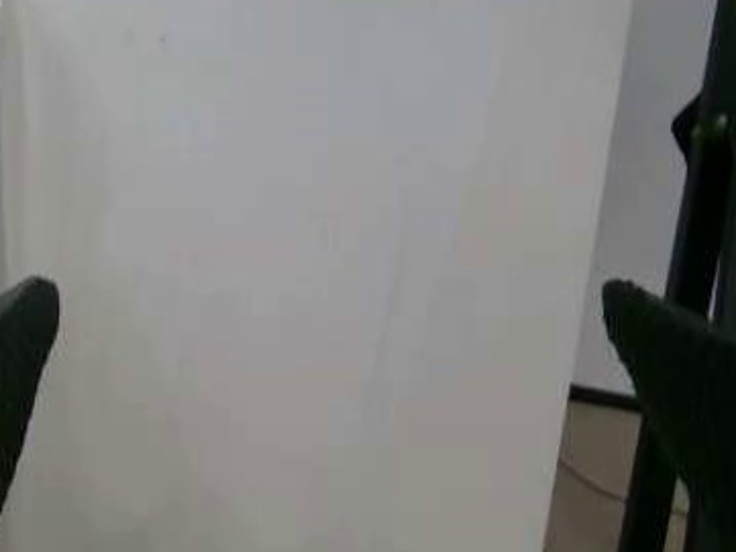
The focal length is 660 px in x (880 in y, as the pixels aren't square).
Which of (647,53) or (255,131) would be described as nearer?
(255,131)

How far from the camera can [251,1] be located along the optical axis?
35.8cm

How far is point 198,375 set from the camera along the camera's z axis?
1.196ft

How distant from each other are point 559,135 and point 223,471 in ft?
0.798

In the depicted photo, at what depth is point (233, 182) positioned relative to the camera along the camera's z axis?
14.24 inches

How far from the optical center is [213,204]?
36.0cm

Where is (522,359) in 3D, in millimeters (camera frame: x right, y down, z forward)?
(90, 38, 412)

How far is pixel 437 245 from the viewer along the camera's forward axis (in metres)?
0.394

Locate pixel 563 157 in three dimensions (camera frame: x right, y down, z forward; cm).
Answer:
(11.1, -5.1, 40.9)

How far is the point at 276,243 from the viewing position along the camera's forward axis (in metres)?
0.370

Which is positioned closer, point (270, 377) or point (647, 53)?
point (270, 377)

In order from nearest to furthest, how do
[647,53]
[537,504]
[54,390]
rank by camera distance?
[54,390] < [537,504] < [647,53]

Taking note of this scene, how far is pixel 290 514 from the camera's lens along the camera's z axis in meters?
0.384

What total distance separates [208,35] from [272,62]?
1.42 inches

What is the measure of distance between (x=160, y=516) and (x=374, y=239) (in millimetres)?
171

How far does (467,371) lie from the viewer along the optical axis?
1.326 feet

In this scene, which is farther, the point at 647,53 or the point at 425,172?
the point at 647,53

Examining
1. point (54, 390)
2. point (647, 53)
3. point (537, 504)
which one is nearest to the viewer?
point (54, 390)

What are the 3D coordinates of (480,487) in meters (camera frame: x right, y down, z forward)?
(0.065, 0.096, 0.412)

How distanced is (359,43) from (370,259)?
0.298 feet

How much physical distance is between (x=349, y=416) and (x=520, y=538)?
0.404 feet

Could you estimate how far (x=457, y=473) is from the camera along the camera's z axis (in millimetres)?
408
